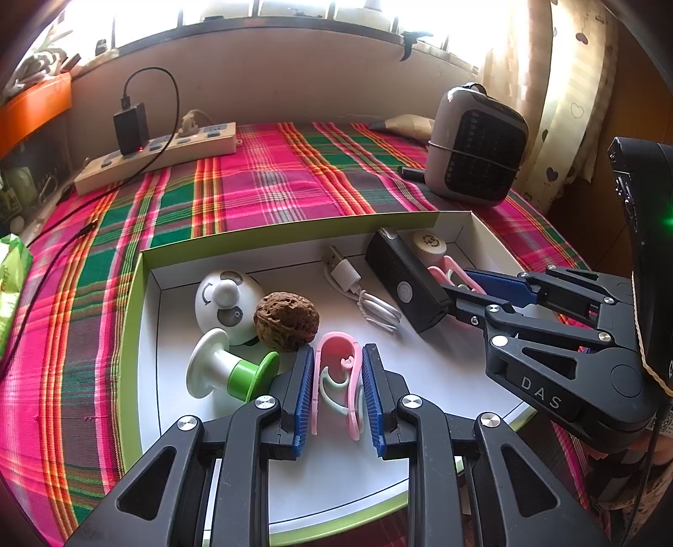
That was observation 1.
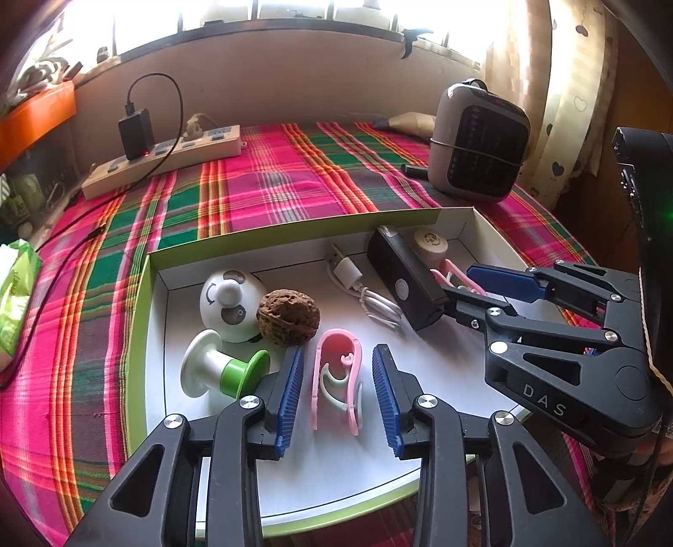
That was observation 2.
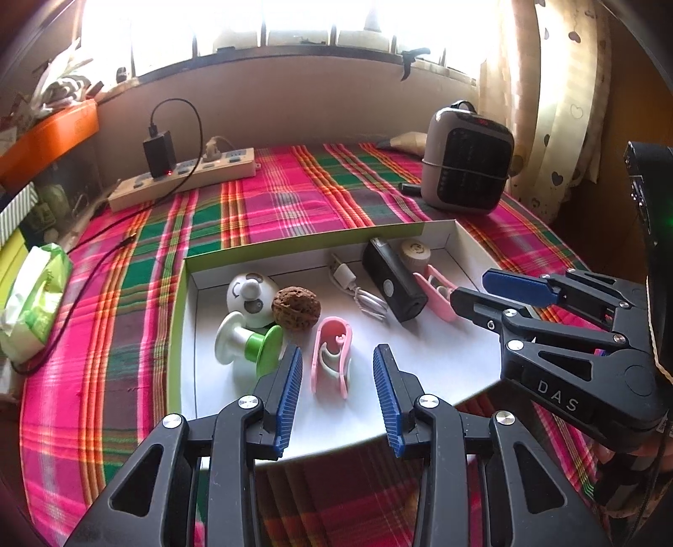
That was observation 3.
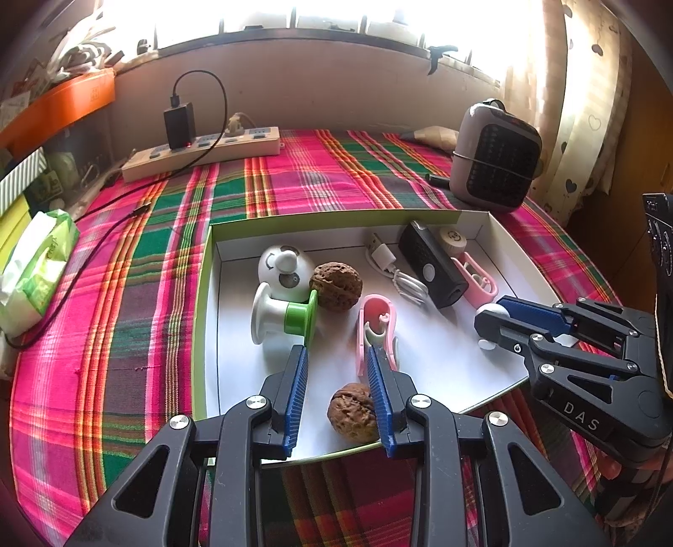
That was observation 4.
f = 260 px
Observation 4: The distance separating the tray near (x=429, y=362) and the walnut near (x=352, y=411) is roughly 2.6 inches.
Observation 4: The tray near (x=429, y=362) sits 5.7 inches from the camera.
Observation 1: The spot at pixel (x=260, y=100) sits 14.7 inches from the camera.
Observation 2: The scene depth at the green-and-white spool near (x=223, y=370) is 3.8 inches.
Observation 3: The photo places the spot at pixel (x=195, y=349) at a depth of 6.1 inches.
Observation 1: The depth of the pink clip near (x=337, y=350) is 4.6 inches.
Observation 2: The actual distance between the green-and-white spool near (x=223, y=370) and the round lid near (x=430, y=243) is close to 5.9 inches.
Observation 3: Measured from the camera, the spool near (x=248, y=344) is 5.3 inches away.
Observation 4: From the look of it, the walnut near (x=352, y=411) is 4.0 inches from the camera.
